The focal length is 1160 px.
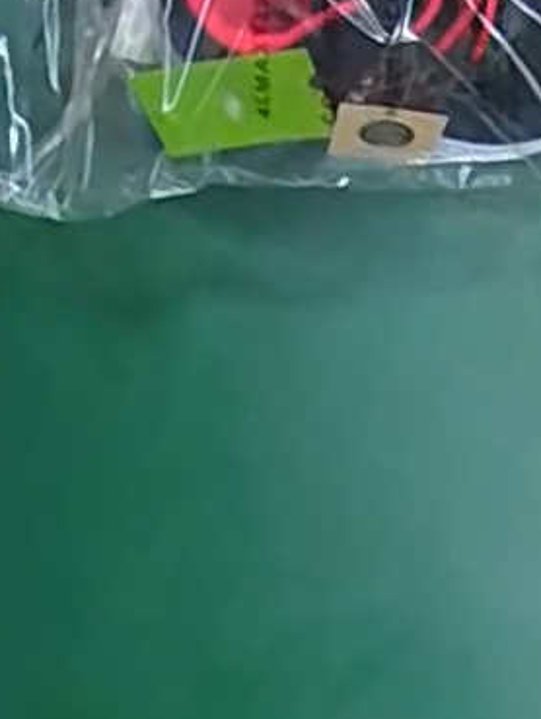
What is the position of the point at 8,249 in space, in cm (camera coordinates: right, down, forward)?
(-11.3, -4.8, 51.0)

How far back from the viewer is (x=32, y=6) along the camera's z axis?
0.467 meters

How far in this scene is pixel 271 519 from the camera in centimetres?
50.8

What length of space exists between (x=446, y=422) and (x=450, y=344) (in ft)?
0.109

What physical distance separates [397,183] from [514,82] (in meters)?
0.072

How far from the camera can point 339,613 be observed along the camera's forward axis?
1.651 feet

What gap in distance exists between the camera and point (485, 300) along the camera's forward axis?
49.1 centimetres

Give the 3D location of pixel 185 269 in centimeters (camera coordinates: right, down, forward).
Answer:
(-3.6, -3.9, 50.4)

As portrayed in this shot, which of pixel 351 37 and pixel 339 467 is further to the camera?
pixel 339 467

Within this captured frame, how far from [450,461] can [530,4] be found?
192 mm

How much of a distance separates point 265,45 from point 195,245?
9.8 centimetres

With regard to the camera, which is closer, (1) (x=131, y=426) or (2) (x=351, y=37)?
(2) (x=351, y=37)

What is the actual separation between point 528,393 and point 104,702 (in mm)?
215

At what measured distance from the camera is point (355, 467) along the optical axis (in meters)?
0.506

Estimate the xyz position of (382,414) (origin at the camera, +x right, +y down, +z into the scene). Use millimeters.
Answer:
(48, 24, 501)

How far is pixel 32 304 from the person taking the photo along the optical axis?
51.0 centimetres

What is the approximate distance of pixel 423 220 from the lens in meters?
0.498

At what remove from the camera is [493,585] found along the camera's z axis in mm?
495

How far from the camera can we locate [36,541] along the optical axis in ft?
1.648

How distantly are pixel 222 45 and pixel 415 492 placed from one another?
0.671ft
